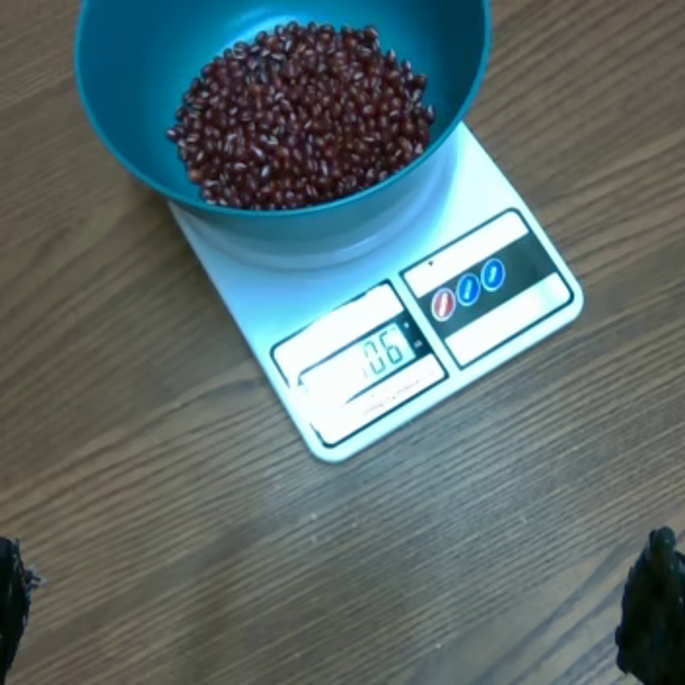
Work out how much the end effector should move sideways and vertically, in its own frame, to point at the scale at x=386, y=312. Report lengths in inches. 1.0 in to the right, 1.8 in down.
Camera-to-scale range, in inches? 12.0 in.
